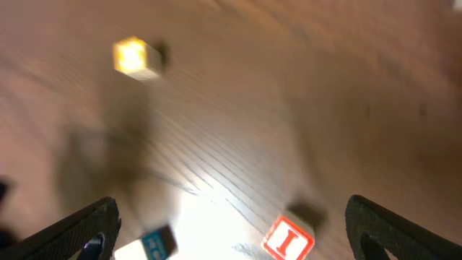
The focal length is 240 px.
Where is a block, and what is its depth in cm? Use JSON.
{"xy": [137, 58], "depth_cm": 23.1}
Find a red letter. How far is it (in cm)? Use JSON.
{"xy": [292, 235], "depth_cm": 17.2}
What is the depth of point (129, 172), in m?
0.256
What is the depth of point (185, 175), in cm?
23.6
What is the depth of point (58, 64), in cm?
30.5
